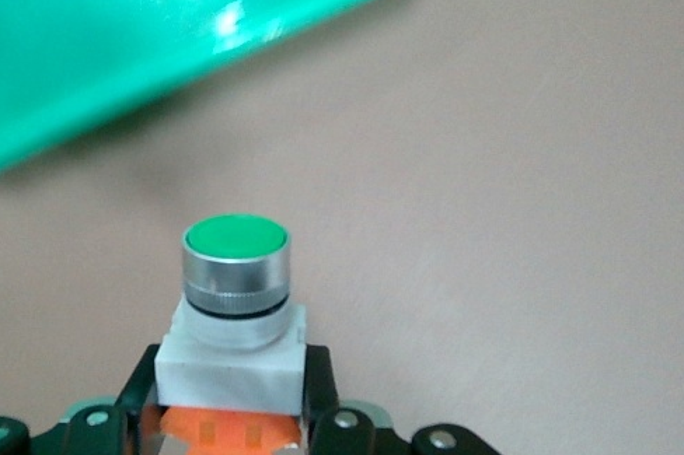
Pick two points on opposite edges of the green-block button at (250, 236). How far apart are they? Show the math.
True span: about 2.4 cm
Edges: (187, 236), (286, 236)
Apparent span = 286 - 187 = 99 px
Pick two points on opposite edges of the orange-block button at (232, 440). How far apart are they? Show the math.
True span: about 3.3 cm
Edges: (166, 435), (295, 445)
Apparent span = sqrt((295 - 166)^2 + (445 - 435)^2) = 129 px
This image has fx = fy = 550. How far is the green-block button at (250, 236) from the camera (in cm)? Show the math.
Depth = focal length * true span / apparent span = 550 * 2.4 / 99 = 13.3 cm
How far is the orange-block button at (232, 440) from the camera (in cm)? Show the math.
Depth = focal length * true span / apparent span = 550 * 3.3 / 129 = 14.1 cm
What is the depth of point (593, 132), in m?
0.269
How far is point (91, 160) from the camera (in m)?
0.264
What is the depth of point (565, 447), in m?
0.289
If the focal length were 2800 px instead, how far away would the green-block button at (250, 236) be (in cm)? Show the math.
Depth = focal length * true span / apparent span = 2800 * 2.4 / 99 = 67.9 cm
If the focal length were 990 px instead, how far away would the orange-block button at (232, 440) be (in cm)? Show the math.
Depth = focal length * true span / apparent span = 990 * 3.3 / 129 = 25.3 cm
